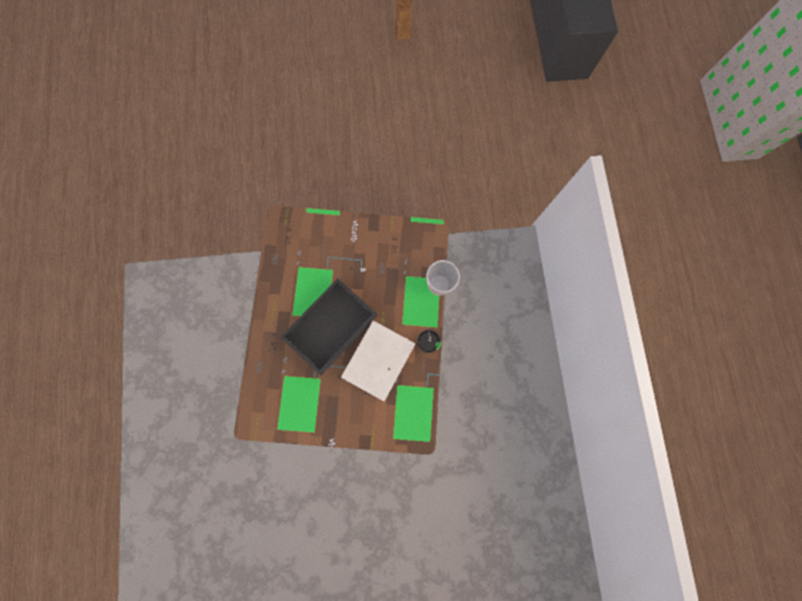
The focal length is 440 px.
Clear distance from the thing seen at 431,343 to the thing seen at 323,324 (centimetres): 10.5
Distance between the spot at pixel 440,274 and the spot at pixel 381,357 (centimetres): 23.9
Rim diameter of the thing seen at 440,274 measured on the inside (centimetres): 6.7
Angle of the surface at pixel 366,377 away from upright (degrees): 90
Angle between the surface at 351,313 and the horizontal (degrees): 0
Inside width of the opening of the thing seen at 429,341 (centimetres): 4.8
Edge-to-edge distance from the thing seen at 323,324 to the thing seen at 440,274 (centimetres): 13.0
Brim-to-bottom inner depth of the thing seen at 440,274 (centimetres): 7.6
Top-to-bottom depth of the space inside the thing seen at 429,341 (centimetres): 1.1
